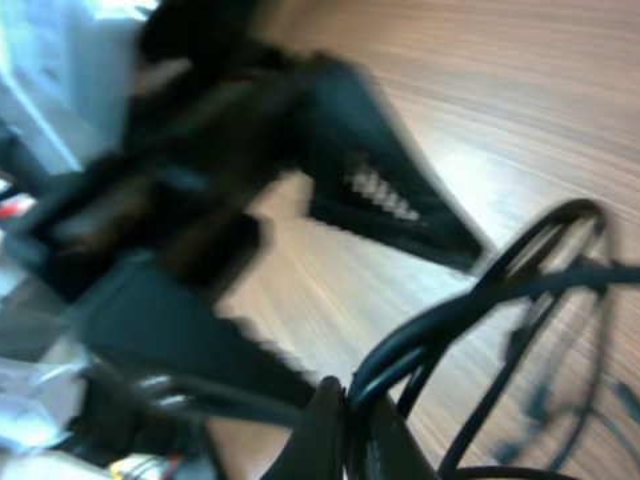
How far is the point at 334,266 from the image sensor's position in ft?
1.728

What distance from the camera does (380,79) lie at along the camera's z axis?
63.6 centimetres

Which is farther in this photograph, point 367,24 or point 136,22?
point 367,24

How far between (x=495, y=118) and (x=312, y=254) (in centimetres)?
27.3

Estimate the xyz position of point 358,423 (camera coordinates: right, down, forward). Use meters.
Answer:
(0.007, 0.034, 0.080)

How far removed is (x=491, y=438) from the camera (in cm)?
33.9

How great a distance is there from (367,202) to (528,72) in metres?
0.427

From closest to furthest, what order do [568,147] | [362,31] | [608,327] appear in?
1. [608,327]
2. [568,147]
3. [362,31]

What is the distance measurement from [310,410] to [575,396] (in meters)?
0.323

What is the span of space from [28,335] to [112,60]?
2888 mm

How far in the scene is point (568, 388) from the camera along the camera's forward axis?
32.0 cm

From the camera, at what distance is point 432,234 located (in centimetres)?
14.1

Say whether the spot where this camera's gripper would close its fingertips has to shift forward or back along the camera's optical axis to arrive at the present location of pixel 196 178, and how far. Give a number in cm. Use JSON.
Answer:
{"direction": "forward", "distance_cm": 2.0}

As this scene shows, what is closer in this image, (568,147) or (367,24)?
(568,147)

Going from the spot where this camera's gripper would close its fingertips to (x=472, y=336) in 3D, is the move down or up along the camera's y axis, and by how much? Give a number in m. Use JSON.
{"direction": "down", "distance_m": 0.054}

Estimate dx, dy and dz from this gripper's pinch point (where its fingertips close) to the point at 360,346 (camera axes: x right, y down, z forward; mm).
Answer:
(36, 77, 358)

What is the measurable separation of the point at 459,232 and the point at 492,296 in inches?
2.93

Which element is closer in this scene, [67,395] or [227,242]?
[227,242]

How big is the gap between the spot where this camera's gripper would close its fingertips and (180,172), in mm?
70

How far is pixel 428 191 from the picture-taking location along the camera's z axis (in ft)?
0.438

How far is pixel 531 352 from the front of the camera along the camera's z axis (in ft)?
1.145

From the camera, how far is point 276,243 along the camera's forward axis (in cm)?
61.2

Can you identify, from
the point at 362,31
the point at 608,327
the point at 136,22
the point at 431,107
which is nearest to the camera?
the point at 136,22

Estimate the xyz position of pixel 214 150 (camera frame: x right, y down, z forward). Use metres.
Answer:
(-0.028, -0.024, 0.119)

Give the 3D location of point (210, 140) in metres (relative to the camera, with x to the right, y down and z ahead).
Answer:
(-0.029, -0.027, 0.120)

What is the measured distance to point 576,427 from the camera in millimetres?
306

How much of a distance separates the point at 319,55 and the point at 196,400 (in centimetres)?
11.2
